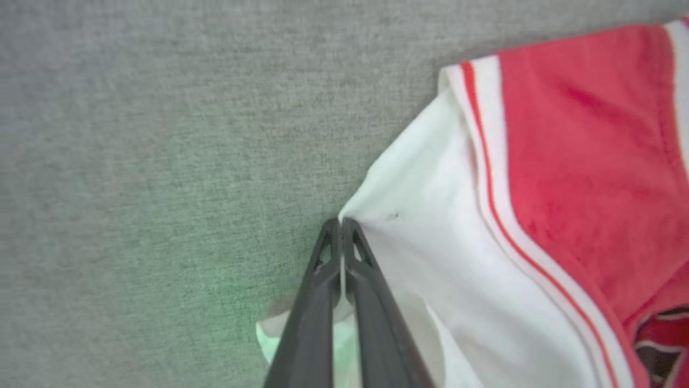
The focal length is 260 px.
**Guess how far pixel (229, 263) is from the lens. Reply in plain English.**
The z-distance from the camera to pixel (229, 263) is 9.2 centimetres.

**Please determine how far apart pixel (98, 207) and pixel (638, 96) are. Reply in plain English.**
The real-world distance between pixel (98, 207) and pixel (638, 96) is approximately 19.0 centimetres.

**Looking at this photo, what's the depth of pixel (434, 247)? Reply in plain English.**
The distance between the lens and pixel (434, 247) is 9.6 centimetres.

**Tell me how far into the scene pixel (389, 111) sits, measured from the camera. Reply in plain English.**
The distance between the lens and pixel (389, 111) is 8.2 centimetres.

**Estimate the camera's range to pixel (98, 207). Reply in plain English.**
The distance between the camera and pixel (98, 207) comes out to 8.3 centimetres.

